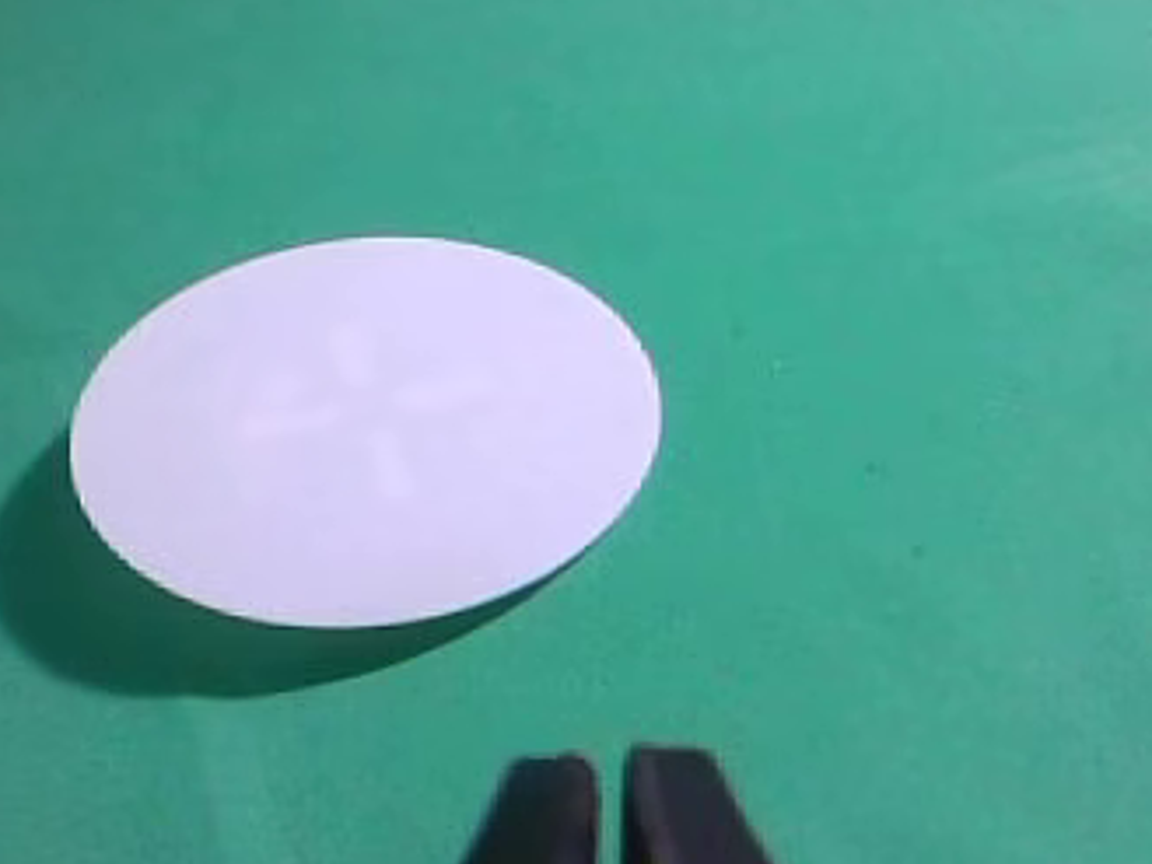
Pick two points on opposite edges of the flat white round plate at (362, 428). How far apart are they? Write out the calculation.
True size ~ 11.8 cm
Edges: (71, 433), (660, 433)
Size in pixels = 660 - 71 = 589 px
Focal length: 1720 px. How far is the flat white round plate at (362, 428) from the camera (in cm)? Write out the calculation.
Depth = focal length * true size / size in pixels = 1720 * 11.8 / 589 = 34.5 cm
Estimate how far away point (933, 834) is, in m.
0.261
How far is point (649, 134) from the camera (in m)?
0.433
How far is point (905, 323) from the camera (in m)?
0.358
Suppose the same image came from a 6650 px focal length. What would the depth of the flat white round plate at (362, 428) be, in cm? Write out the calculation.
Depth = focal length * true size / size in pixels = 6650 * 11.8 / 589 = 133.2 cm
